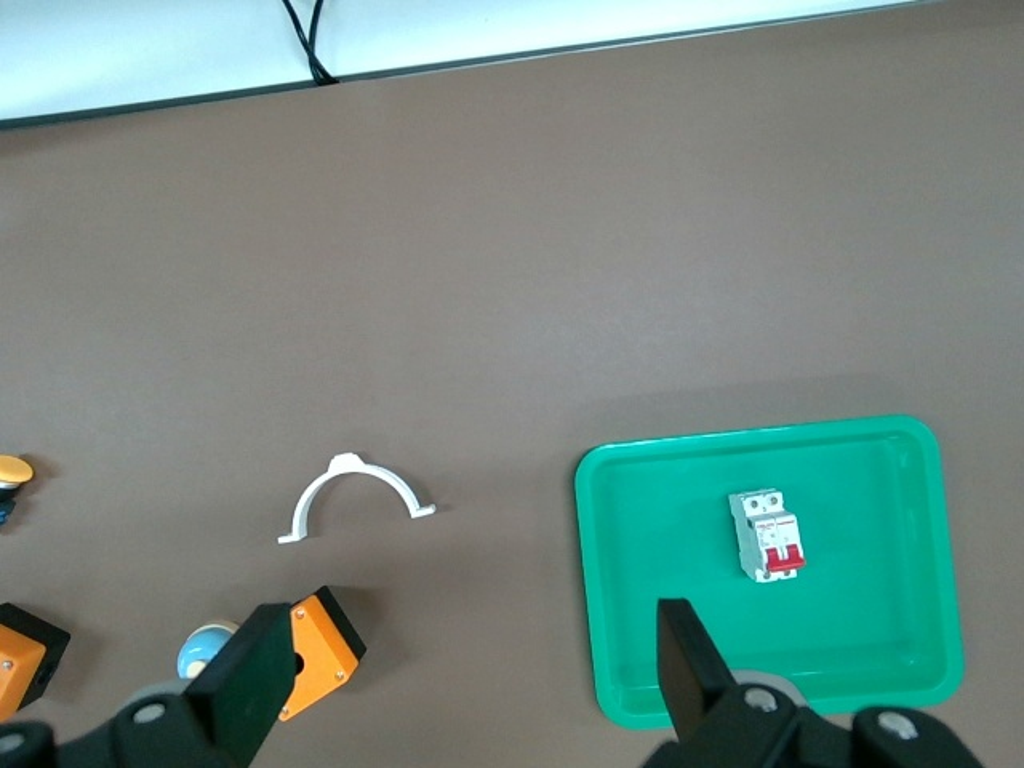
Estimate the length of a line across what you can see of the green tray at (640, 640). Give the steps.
True size ≈ 33.4 cm
Edge pixels: (584, 593), (952, 556)
Size in the image = √((952 − 584)² + (593 − 556)²) = 370 px
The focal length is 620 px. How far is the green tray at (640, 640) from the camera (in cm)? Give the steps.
Distance = focal length × true size ÷ size in the image = 620 × 33.4 ÷ 370 = 56.0 cm
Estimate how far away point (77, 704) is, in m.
0.60
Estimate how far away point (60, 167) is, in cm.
61.6
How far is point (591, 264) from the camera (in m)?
0.59
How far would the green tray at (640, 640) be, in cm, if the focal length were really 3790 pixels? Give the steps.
Distance = focal length × true size ÷ size in the image = 3790 × 33.4 ÷ 370 = 342.1 cm
